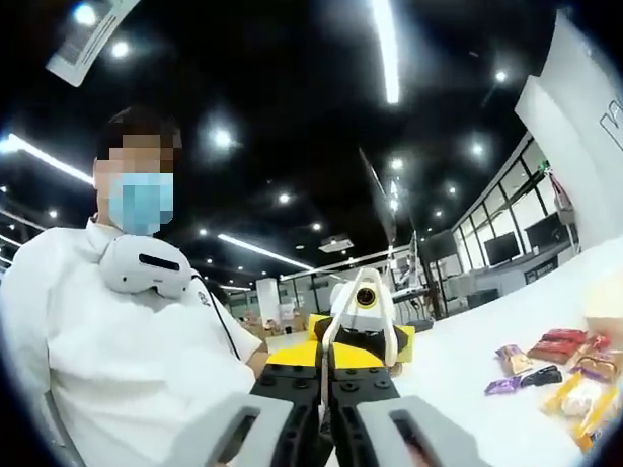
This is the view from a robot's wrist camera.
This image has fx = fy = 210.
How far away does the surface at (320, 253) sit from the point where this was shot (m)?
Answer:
5.01m
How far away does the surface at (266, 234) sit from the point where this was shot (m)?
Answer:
4.04m
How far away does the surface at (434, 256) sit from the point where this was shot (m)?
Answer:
2.35m
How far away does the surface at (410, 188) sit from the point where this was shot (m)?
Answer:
3.36m
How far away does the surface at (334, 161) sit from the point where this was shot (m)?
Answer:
2.64m
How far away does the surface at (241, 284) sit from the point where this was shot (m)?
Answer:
4.87m
